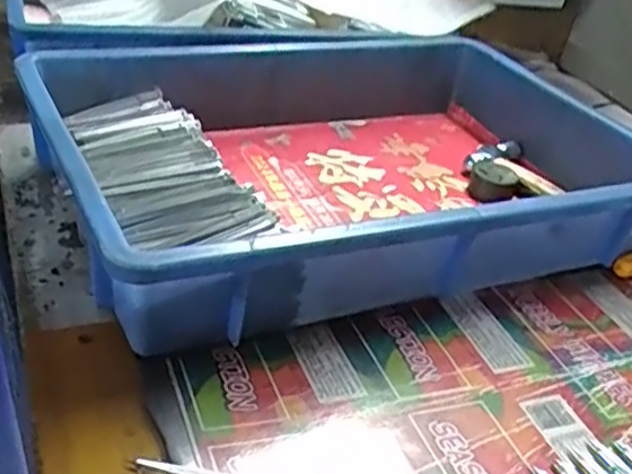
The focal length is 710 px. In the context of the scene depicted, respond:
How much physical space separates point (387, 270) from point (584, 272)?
183 millimetres

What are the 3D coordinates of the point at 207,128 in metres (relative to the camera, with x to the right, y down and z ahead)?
(-0.092, -0.091, 0.602)

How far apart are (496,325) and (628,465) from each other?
0.120m

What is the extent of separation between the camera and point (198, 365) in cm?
39.0

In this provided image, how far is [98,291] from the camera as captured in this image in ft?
1.250

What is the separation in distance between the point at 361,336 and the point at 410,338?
3.1cm

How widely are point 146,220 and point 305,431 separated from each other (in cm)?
16.2

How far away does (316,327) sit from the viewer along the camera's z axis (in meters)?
0.434

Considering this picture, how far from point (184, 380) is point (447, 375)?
0.508ft

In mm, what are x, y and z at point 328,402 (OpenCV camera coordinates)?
(7, 91, 388)

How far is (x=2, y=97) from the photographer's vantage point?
0.622m

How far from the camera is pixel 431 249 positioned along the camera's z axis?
0.431 meters

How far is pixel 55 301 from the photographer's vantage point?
424 millimetres

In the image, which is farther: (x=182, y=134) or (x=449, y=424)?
(x=182, y=134)

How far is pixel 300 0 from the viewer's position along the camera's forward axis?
28.63 inches

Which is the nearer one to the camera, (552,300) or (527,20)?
(552,300)

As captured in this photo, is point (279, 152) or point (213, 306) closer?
point (213, 306)

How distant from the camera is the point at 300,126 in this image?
0.652 metres

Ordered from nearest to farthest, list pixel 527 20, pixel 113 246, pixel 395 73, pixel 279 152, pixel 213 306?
pixel 113 246 < pixel 213 306 < pixel 279 152 < pixel 395 73 < pixel 527 20

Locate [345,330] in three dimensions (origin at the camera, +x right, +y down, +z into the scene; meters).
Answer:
(0.018, 0.057, 0.438)

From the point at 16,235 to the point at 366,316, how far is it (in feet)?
0.785

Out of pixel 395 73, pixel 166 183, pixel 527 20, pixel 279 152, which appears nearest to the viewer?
pixel 166 183

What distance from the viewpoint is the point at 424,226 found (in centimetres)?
40.9
